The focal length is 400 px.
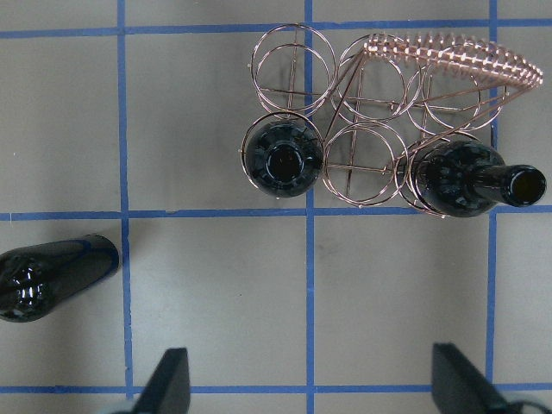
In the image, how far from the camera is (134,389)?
53.7cm

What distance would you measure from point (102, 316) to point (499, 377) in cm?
53.7

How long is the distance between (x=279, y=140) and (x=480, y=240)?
0.329 m

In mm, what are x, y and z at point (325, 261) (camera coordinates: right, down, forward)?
(58, 75, 523)

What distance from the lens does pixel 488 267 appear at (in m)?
0.520

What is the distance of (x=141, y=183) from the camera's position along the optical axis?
52.3cm

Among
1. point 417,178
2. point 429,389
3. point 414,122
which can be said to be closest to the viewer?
point 417,178

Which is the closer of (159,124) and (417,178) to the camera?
(417,178)

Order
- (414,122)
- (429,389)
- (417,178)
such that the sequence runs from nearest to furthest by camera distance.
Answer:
1. (417,178)
2. (414,122)
3. (429,389)

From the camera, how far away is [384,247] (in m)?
0.521

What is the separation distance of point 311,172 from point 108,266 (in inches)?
11.98

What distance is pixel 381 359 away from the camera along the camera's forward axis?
0.529 m

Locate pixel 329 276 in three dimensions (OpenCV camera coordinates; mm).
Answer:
(64, 95, 524)

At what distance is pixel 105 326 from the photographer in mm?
534

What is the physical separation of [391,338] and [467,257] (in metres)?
0.146

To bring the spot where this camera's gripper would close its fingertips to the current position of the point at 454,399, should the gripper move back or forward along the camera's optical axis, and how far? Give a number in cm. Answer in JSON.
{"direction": "back", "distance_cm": 3.4}

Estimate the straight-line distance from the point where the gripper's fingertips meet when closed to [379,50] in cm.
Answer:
15.1

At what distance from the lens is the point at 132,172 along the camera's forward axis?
1.712ft

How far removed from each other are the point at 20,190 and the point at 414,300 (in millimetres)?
541

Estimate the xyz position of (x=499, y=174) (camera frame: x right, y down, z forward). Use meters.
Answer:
(0.155, -0.021, 0.282)

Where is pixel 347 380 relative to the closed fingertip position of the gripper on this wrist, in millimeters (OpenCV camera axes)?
(77, 175, 372)

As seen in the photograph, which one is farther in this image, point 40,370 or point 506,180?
point 40,370

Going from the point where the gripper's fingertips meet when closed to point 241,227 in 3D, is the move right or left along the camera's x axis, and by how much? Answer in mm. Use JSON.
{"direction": "left", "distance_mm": 62}

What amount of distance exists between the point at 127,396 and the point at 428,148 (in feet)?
1.629

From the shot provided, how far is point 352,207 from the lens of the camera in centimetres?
51.9

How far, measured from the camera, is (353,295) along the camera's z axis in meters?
0.525
